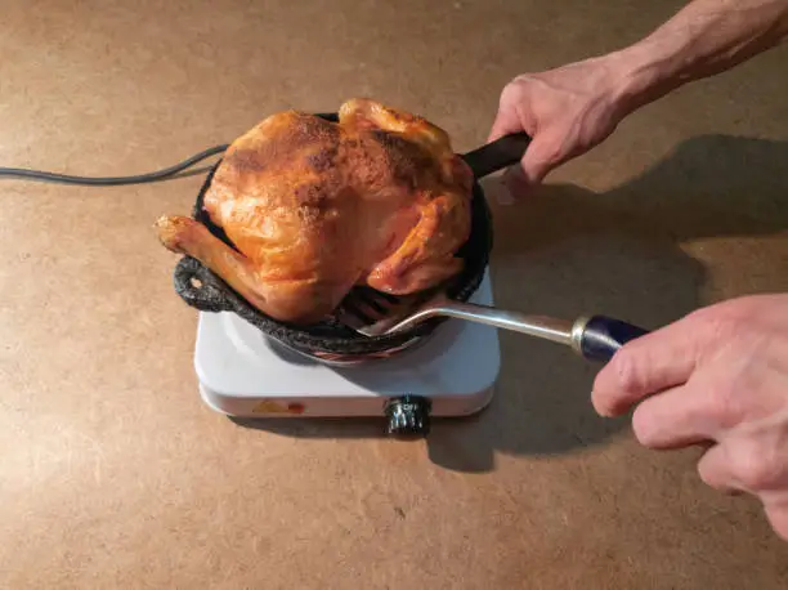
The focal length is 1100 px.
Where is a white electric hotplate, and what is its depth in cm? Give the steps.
Location: (349, 388)
Opposite edges: (197, 375), (498, 367)
Size in pixels = √((498 − 197)² + (375 − 367)²) = 301 px
Real size ≈ 24.6 cm
Distance from the camera = focal length × real size / size in pixels = 1100 × 24.6 / 301 = 89.9 cm
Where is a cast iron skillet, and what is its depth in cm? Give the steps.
Location: (334, 330)
Opposite edges: (200, 309), (491, 224)
Size in pixels = √((491 − 200)² + (309 − 224)²) = 303 px
Real size ≈ 22.9 cm
Distance from the camera = focal length × real size / size in pixels = 1100 × 22.9 / 303 = 83.1 cm
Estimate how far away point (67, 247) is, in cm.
102.3
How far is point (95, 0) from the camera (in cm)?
120.8
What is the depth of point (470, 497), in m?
0.907
